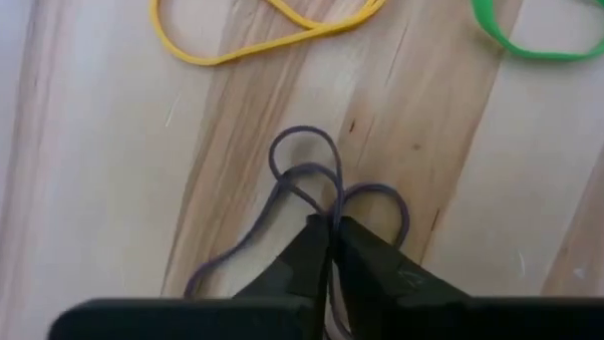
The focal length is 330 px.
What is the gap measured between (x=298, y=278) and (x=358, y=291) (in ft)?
0.066

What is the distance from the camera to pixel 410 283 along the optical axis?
6.2cm

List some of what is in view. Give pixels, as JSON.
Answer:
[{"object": "dark rubber band", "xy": [305, 160]}]

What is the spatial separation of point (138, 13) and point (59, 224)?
0.071m

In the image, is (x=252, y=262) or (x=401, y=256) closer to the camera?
(x=401, y=256)

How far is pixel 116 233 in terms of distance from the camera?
10.5cm

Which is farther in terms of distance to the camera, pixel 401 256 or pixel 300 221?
pixel 300 221

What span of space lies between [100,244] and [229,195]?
45 mm

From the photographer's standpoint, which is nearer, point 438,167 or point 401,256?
point 401,256

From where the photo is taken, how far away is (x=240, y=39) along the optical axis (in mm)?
97

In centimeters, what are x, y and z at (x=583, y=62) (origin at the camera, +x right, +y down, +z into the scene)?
(8.9, -3.4, 10.2)

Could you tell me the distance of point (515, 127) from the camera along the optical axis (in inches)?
4.12

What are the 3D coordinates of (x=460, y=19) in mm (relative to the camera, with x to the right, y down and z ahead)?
(48, -46, 99)

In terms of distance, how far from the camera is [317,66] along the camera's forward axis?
0.099 m

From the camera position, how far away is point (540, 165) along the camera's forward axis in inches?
4.20

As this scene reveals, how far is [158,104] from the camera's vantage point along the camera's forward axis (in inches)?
3.91

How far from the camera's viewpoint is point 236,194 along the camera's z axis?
10.4 cm

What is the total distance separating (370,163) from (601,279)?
0.310 ft
